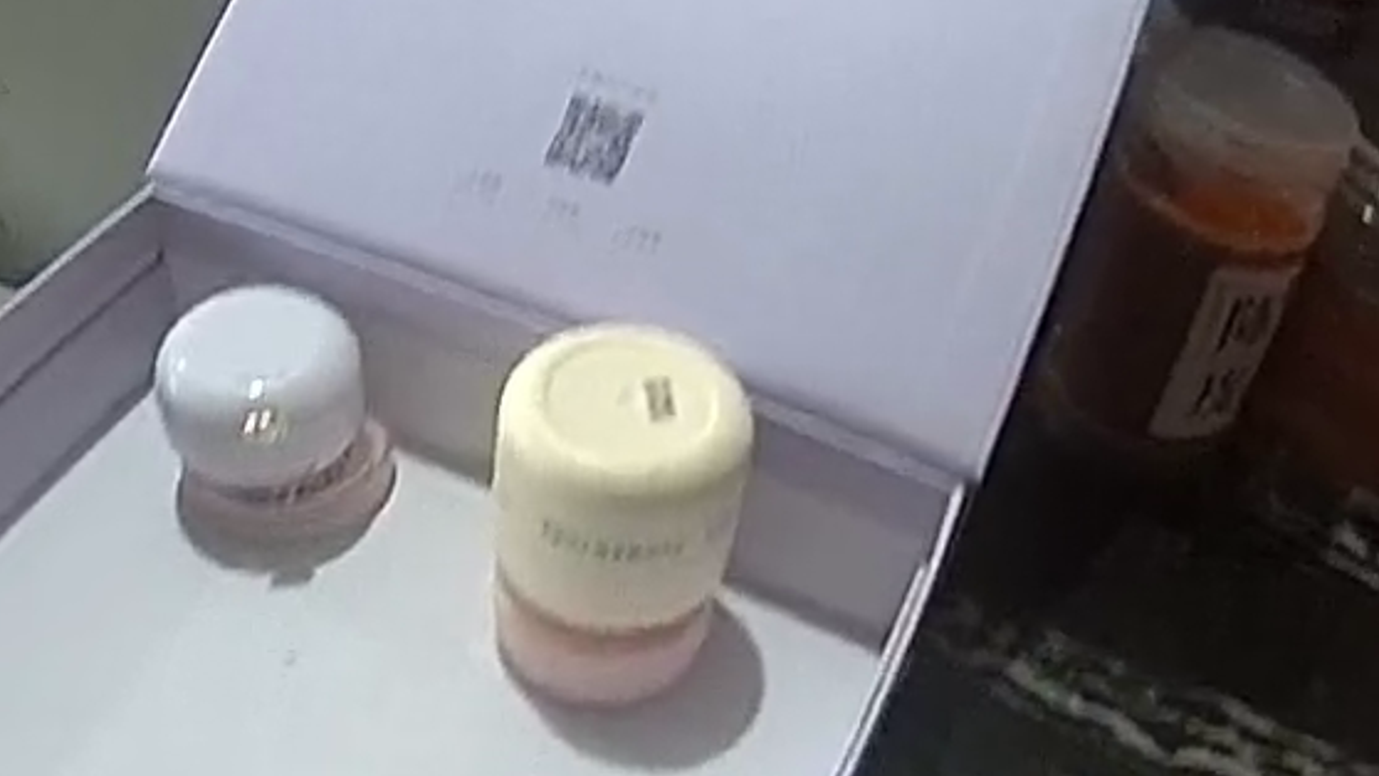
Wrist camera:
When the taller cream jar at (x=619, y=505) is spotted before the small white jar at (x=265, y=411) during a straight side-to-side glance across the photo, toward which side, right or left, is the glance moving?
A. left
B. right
A.
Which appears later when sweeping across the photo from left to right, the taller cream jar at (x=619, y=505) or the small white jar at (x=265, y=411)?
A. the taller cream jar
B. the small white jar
A.
